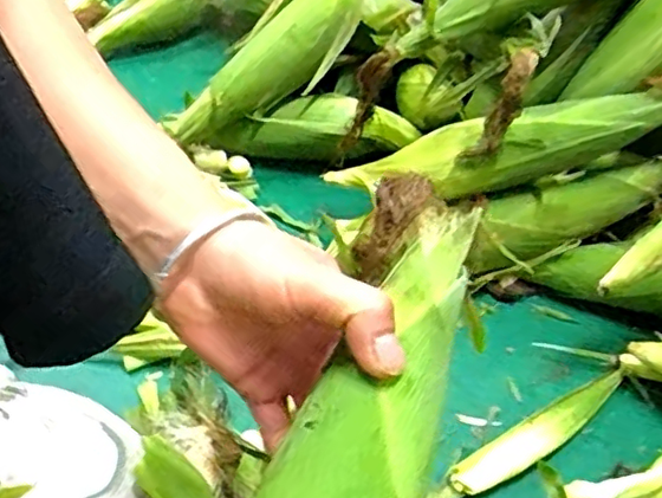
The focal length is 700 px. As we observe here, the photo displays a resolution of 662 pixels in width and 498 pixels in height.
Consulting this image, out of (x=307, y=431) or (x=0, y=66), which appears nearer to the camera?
(x=0, y=66)

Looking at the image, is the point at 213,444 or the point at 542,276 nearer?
the point at 213,444

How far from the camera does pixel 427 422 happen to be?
281 mm

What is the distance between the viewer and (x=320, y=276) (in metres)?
0.290

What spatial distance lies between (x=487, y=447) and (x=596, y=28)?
0.365 metres

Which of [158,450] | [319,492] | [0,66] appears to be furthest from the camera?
[158,450]

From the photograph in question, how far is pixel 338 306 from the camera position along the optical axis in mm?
279

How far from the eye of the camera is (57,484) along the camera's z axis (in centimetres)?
41.3

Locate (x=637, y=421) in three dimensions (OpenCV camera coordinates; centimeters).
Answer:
(24.3, 13.7, 56.3)

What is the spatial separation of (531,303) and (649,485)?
18.9 centimetres

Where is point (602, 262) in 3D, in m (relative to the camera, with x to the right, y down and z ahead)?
(0.233, 0.012, 0.614)

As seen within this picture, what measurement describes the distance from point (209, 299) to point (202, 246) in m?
0.024

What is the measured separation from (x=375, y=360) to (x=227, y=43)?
675 mm

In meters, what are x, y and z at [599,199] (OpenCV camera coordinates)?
(0.229, -0.042, 0.611)

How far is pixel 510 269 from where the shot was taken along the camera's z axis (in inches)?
24.62

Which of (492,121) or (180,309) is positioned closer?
(180,309)

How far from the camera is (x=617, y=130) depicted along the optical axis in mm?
581

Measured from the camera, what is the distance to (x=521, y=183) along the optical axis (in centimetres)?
60.6

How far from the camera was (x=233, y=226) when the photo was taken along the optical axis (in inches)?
12.05

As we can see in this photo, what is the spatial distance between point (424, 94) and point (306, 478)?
1.716 ft

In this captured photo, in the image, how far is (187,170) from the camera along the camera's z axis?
1.055ft

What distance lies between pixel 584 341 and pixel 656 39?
0.261m

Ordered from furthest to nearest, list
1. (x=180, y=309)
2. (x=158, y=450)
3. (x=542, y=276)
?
(x=542, y=276)
(x=158, y=450)
(x=180, y=309)
